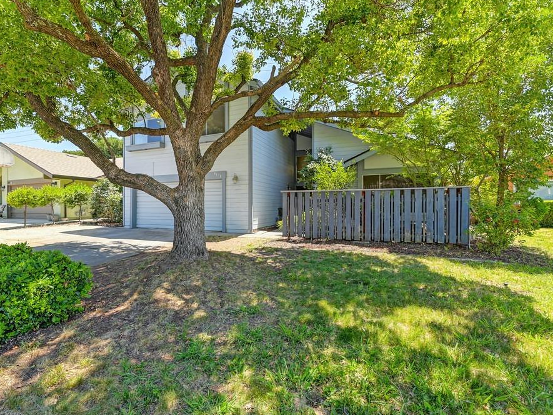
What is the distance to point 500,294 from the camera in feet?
12.7

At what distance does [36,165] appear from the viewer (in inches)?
623

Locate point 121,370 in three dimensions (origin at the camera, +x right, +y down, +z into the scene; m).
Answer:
(-1.34, 1.41, 2.17)

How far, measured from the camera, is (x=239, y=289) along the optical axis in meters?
3.97

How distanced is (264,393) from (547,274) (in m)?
5.52

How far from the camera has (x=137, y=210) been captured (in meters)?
12.5

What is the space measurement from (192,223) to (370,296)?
334 cm

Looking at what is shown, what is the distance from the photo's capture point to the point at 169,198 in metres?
4.98

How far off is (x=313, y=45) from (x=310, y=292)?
5068 millimetres

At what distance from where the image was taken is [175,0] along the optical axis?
5805 mm

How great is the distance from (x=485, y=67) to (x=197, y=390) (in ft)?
23.1

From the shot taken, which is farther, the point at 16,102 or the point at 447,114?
the point at 447,114

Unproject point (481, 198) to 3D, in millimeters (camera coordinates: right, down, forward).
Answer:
(5182, -234, 6988)

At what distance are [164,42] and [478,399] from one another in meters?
6.11

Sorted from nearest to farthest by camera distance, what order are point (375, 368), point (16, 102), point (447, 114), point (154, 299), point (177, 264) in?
point (375, 368) → point (154, 299) → point (177, 264) → point (16, 102) → point (447, 114)

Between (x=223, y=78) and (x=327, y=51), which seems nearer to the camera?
(x=327, y=51)

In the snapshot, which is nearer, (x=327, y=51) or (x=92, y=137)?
(x=327, y=51)

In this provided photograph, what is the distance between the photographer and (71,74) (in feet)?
19.0

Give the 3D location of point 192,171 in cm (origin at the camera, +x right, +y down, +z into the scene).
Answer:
(-168, -71, 506)

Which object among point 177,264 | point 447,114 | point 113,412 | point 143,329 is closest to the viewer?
point 113,412

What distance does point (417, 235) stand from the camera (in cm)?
738

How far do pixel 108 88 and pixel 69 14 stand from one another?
2056 millimetres

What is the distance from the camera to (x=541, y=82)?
6737mm
